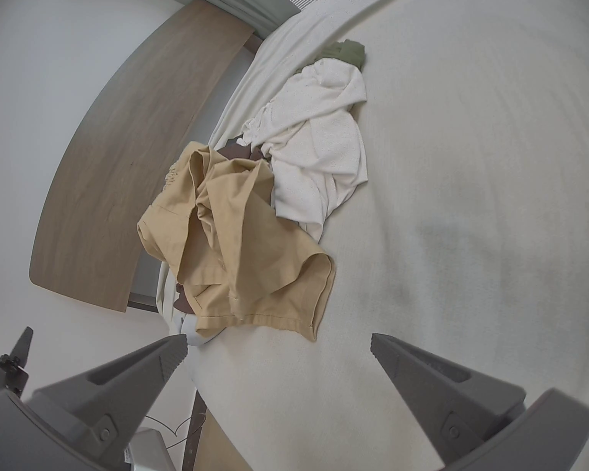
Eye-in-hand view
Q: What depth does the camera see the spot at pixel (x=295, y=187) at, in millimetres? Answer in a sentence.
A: The spot at pixel (x=295, y=187) has a depth from the camera of 204 millimetres.
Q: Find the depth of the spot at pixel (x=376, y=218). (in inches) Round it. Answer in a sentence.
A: The spot at pixel (x=376, y=218) appears at a camera distance of 7 inches.
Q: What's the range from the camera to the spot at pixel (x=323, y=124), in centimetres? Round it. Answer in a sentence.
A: The estimated depth of the spot at pixel (x=323, y=124) from the camera is 20 centimetres.
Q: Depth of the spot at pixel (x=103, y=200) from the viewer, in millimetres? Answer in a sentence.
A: The spot at pixel (x=103, y=200) sits 479 millimetres from the camera.
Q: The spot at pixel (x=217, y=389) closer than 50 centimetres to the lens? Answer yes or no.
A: Yes.
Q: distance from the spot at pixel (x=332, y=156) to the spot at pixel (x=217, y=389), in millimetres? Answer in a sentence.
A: distance from the spot at pixel (x=332, y=156) to the spot at pixel (x=217, y=389) is roughly 346 millimetres
